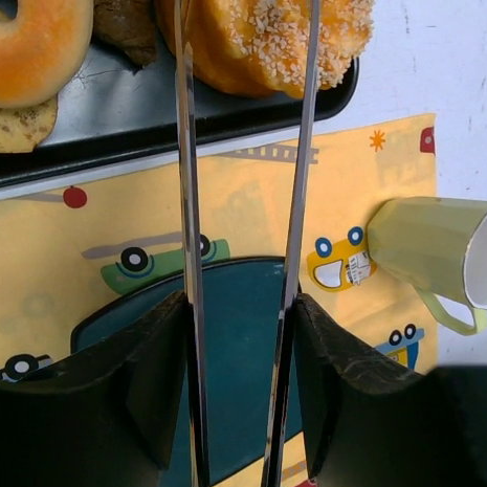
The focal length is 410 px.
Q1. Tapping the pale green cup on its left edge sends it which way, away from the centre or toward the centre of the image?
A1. Away from the centre.

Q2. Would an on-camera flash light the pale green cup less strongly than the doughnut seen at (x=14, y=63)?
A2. Yes.

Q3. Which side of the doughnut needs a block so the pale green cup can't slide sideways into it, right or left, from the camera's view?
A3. Right.

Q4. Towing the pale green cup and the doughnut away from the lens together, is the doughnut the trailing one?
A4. Yes.

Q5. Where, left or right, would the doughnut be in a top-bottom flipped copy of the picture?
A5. Left.

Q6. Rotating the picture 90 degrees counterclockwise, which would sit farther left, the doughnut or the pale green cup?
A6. The doughnut.

